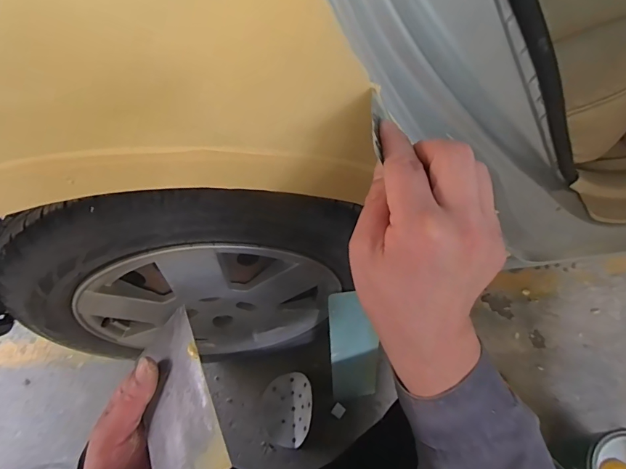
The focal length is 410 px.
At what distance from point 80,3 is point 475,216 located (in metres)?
0.248

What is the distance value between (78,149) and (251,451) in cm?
75.6

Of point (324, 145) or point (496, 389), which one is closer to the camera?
point (496, 389)

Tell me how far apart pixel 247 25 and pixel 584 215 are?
2.128 ft

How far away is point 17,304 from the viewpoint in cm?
55.5

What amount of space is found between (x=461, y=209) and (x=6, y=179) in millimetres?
328

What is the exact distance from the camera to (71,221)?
44.1 cm

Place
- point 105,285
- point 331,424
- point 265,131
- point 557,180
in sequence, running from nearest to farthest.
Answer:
1. point 265,131
2. point 105,285
3. point 557,180
4. point 331,424

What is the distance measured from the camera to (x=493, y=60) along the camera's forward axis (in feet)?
1.445

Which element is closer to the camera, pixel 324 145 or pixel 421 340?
pixel 421 340

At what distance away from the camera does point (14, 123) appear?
0.904 feet

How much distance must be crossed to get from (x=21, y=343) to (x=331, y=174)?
1006 millimetres

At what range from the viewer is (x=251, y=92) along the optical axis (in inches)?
10.88

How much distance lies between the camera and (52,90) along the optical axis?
259mm

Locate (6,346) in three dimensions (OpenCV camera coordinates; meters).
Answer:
(-0.725, 0.266, 0.967)

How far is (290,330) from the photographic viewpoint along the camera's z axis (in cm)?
80.4

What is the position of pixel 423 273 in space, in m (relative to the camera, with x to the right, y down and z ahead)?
(0.062, 0.022, 0.229)

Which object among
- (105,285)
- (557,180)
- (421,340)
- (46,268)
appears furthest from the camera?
(557,180)

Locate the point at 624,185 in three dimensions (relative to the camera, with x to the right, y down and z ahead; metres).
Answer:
(0.544, -0.086, 0.715)

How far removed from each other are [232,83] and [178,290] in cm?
38.4

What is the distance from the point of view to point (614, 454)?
701 mm

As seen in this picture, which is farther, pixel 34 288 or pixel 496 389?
pixel 34 288

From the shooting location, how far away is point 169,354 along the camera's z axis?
0.319m
